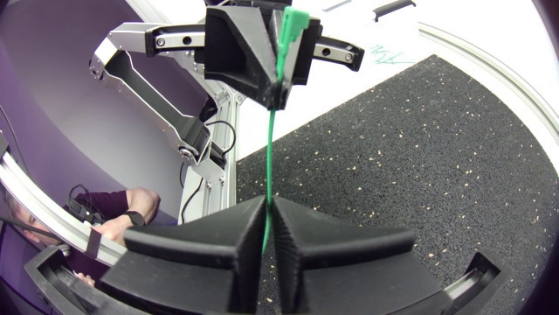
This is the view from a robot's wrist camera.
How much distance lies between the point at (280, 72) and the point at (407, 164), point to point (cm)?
28.2 cm
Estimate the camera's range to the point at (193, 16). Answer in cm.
54.9 cm
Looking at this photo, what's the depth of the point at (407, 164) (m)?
0.249 m
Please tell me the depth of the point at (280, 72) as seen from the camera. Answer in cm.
6.1 cm
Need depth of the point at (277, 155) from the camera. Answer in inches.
16.7 in
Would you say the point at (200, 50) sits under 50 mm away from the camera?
no
